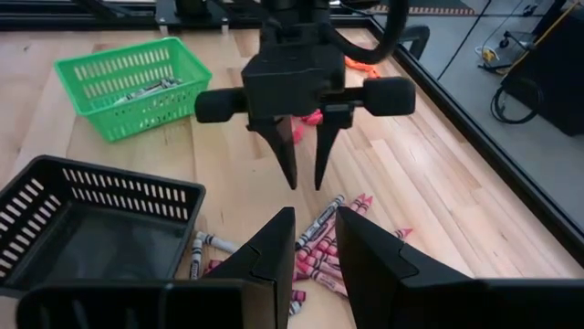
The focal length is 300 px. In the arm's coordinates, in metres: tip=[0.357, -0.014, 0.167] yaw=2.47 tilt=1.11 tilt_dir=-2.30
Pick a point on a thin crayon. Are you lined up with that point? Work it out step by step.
Thin crayon: at (321, 218)
Spot straight below the gripper: below the image
Gap right in the image ≈ 0.040 m
Gap up in the image ≈ 0.111 m
Image right, in the arm's axes = (cos(yaw), sin(yaw)) = (cos(2.47), sin(2.47)) = (-0.783, 0.622)
Image up, in the arm's axes = (-sin(yaw), cos(yaw)) = (-0.622, -0.783)
Move = gap right × image right + gap up × image up = 0.040 × (-0.783, 0.622) + 0.111 × (-0.622, -0.783) = (-0.100, -0.062) m
New position = tip + move = (0.357, -0.014) + (-0.100, -0.062) = (0.257, -0.076) m
Distance to move = √((-0.100)² + (-0.062)²) = 0.118 m
Lined up (within 0.02 m)? 0.118 ≥ 0.02, so no
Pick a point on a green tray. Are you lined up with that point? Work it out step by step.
Green tray: at (102, 76)
Spot straight below the gripper: below the image
Gap right in the image ≈ -0.244 m
Gap up in the image ≈ 0.289 m
Image right, in the arm's axes = (cos(yaw), sin(yaw)) = (cos(2.47), sin(2.47)) = (-0.783, 0.622)
Image up, in the arm's axes = (-sin(yaw), cos(yaw)) = (-0.622, -0.783)
Move = gap right × image right + gap up × image up = -0.244 × (-0.783, 0.622) + 0.289 × (-0.622, -0.783) = (0.011, -0.378) m
New position = tip + move = (0.357, -0.014) + (0.011, -0.378) = (0.368, -0.392) m
Distance to move = √(0.011² + (-0.378)²) = 0.378 m
Lined up (within 0.02 m)? 0.378 ≥ 0.02, so no
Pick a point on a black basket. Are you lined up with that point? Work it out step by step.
Black basket: at (98, 220)
Spot straight below the gripper: below the image
Gap right in the image ≈ -0.179 m
Gap up in the image ≈ 0.095 m
Image right, in the arm's axes = (cos(yaw), sin(yaw)) = (cos(2.47), sin(2.47)) = (-0.783, 0.622)
Image up, in the arm's axes = (-sin(yaw), cos(yaw)) = (-0.622, -0.783)
Move = gap right × image right + gap up × image up = -0.179 × (-0.783, 0.622) + 0.095 × (-0.622, -0.783) = (0.081, -0.186) m
New position = tip + move = (0.357, -0.014) + (0.081, -0.186) = (0.438, -0.200) m
Distance to move = √(0.081² + (-0.186)²) = 0.203 m
Lined up (within 0.02 m)? 0.203 ≥ 0.02, so no
